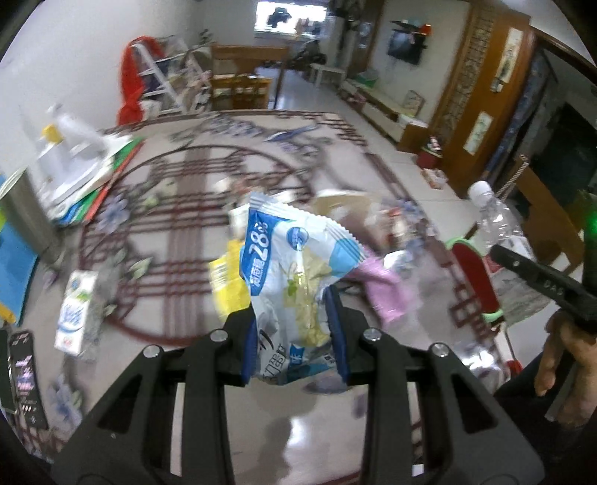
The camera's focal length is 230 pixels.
What's the depth of the bottle seen at column 492, row 220 in this frame?
The depth is 0.182 metres.
need distance the point at column 267, row 313 to the point at column 422, row 294
They're about 0.297 metres apart.
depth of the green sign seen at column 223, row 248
There isn't a green sign in this view.
Camera-to-patterned table seen at column 179, row 209 range?
0.342 metres.
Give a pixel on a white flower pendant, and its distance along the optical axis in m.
This image doesn't seem to have a white flower pendant in it.
